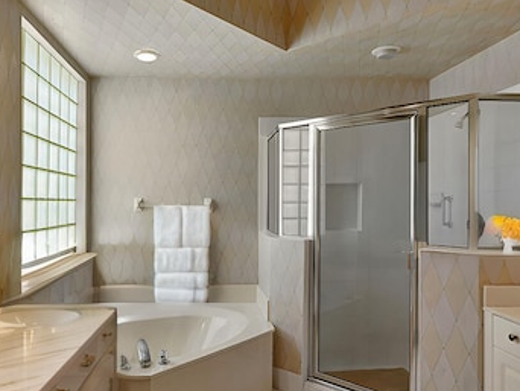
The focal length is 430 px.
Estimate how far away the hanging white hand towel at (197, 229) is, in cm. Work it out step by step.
Edges: (195, 205), (195, 247)
Physical size ≈ 33.0 cm
Size in pixels = 247 - 205 = 42 px
Depth = focal length · physical size / size in pixels = 430 · 33.0 / 42 = 337.9 cm
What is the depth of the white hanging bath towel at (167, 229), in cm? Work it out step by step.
Edges: (167, 205), (167, 247)
Physical size ≈ 33.1 cm
Size in pixels = 247 - 205 = 42 px
Depth = focal length · physical size / size in pixels = 430 · 33.1 / 42 = 338.9 cm
